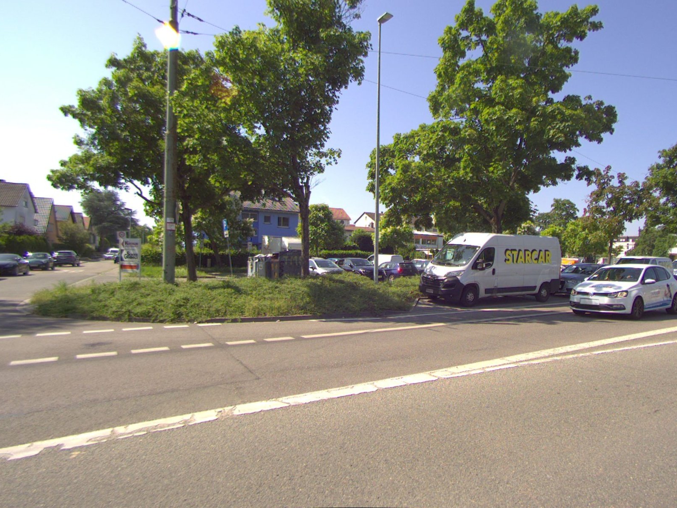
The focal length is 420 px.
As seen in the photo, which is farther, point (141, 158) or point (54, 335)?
point (141, 158)

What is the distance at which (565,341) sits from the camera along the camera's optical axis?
7023 mm

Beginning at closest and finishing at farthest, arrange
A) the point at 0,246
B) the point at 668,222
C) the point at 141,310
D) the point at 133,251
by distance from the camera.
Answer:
the point at 141,310 < the point at 133,251 < the point at 668,222 < the point at 0,246

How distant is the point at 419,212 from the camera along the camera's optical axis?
25204mm

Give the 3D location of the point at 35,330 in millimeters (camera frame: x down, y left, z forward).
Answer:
(1343, 5499, 7864)

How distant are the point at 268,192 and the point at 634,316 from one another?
50.5 feet

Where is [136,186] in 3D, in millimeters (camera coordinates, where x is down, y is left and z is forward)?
(-2744, 8585, 18291)

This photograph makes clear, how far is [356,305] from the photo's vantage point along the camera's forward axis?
1160 centimetres

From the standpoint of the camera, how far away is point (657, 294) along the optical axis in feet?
37.4

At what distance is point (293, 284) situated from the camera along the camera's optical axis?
12547 millimetres

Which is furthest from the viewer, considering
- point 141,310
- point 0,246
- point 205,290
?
point 0,246

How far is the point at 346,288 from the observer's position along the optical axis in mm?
13030

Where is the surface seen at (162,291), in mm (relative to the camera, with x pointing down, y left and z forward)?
(907, 4395, 10692)

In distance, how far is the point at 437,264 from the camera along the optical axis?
562 inches

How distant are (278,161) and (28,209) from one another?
215ft

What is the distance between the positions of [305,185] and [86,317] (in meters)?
7.20

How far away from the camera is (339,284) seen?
13212 millimetres

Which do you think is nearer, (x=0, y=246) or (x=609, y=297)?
(x=609, y=297)

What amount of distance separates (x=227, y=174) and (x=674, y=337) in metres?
11.4

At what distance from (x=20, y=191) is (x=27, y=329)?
64.4 metres

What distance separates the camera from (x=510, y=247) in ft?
48.8

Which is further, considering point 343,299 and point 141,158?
point 141,158

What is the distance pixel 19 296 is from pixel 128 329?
868cm
